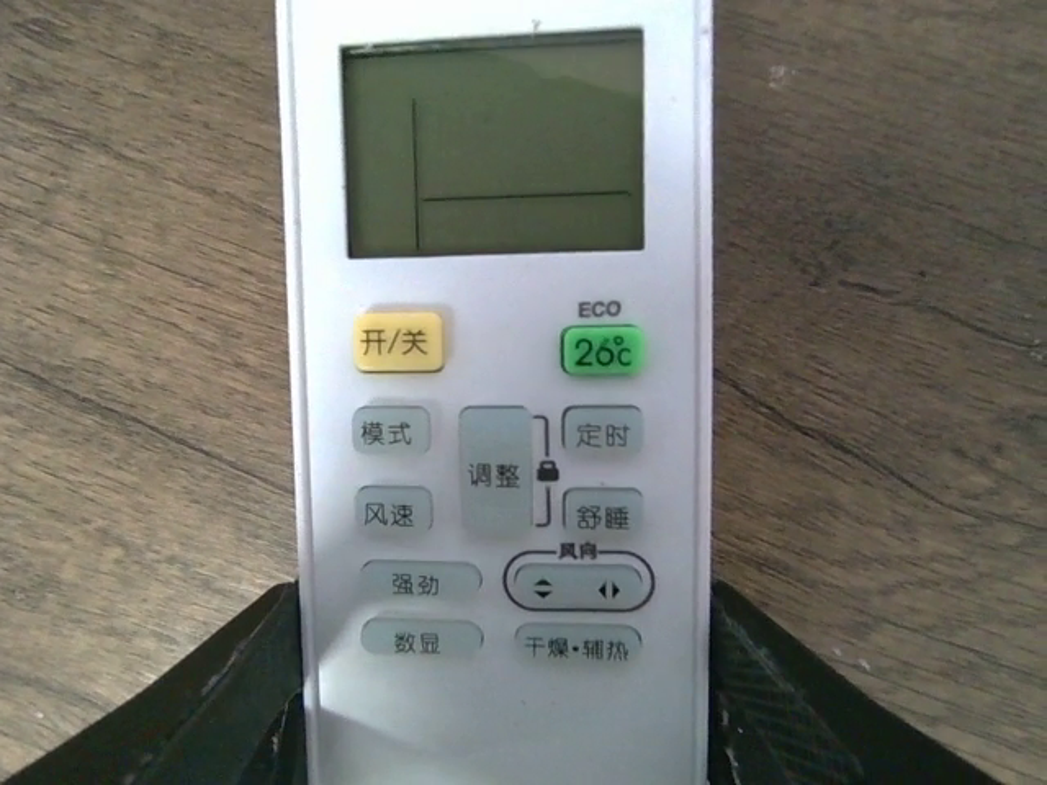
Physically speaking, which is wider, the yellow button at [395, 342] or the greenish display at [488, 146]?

the greenish display

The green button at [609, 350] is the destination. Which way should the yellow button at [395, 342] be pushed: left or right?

right

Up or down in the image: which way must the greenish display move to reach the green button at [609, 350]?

down

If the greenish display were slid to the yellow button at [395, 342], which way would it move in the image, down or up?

down

